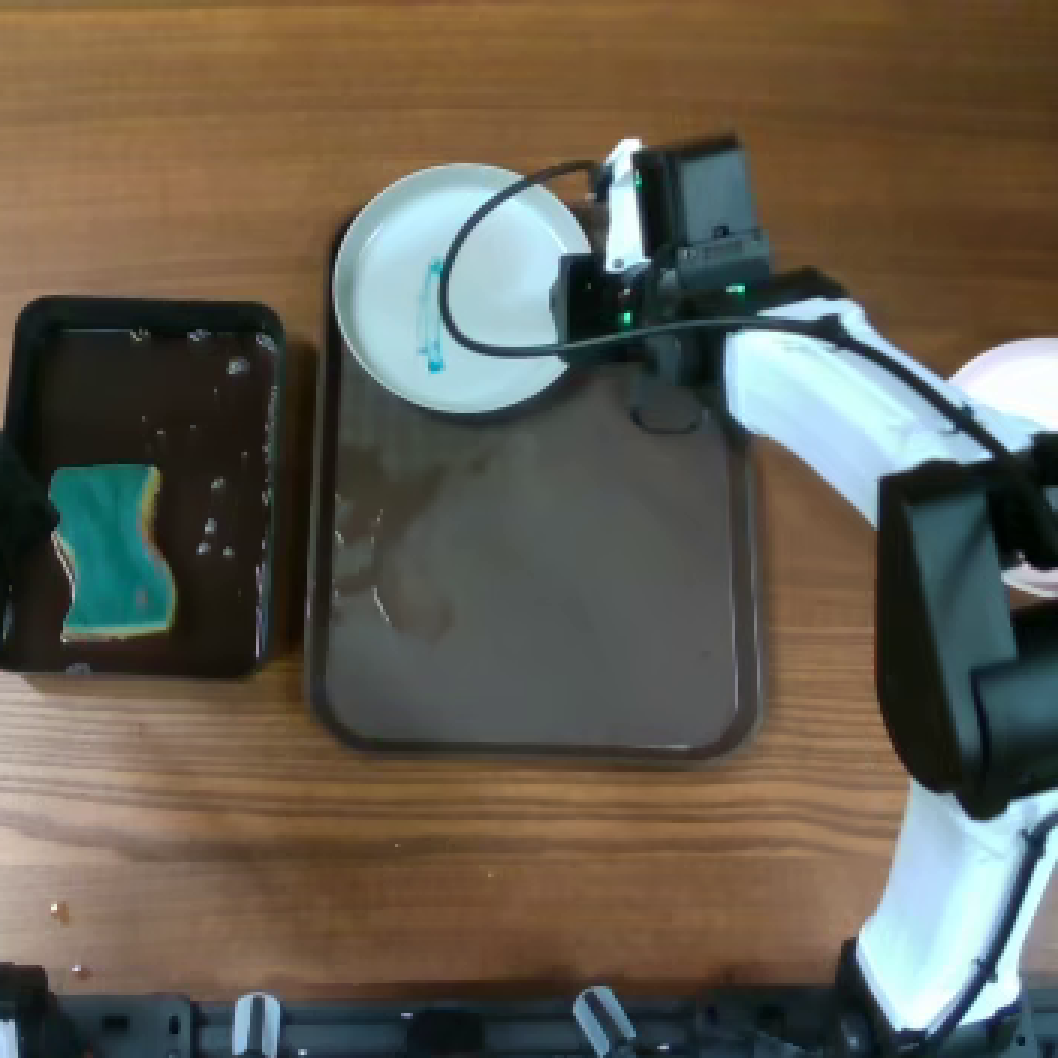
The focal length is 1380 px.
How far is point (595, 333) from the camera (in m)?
0.860
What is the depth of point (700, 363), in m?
0.700
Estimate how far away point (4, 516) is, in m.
0.612
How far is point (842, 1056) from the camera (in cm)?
71.5
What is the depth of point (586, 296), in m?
0.852
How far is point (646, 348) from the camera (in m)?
0.818
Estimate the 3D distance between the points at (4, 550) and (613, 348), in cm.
42.9
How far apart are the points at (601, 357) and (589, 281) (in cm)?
4.8
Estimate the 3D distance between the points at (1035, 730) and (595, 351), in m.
0.418
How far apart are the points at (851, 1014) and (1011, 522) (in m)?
0.302
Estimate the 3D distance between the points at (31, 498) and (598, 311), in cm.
40.0
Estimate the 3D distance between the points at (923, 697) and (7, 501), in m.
0.389
